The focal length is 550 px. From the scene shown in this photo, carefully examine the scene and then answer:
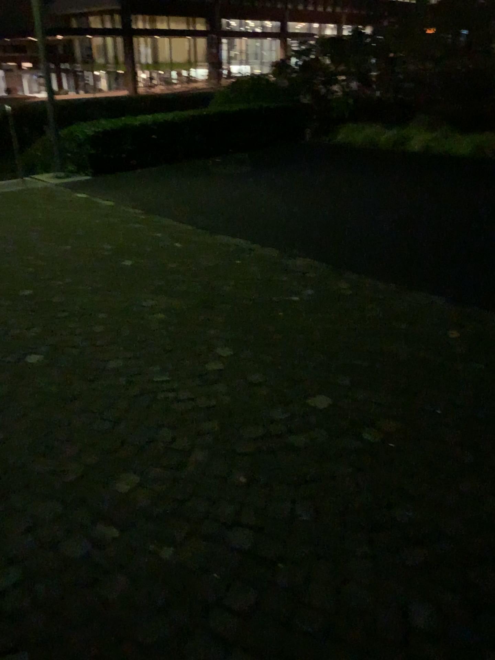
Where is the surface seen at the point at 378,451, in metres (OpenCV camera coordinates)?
(0.52, 0.50, 2.15)

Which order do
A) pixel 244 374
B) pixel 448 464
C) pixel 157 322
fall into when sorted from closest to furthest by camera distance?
1. pixel 448 464
2. pixel 244 374
3. pixel 157 322

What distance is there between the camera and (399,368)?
2.72 meters

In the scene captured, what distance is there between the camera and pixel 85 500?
1.94m

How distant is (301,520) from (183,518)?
0.40 meters

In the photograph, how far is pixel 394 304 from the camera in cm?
346

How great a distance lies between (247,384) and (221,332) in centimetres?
58

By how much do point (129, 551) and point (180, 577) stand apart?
20 cm

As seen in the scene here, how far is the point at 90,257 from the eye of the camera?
4.45 m

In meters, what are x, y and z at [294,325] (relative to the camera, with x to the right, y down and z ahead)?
(0.28, 0.01, 3.21)

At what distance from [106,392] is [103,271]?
5.84ft

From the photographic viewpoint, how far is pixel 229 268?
4137 mm

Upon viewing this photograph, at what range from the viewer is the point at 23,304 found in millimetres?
3596

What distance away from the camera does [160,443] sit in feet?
7.31

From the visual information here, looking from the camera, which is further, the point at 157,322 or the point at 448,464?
the point at 157,322

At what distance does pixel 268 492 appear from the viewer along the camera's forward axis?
1.96 meters

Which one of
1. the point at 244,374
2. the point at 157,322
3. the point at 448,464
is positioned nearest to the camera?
the point at 448,464

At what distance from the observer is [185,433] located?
229 cm

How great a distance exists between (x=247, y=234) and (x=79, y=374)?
8.41 feet

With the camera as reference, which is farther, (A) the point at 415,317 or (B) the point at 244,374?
(A) the point at 415,317

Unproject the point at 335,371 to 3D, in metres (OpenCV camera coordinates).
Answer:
(0.44, 0.24, 2.71)

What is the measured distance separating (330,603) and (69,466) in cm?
110
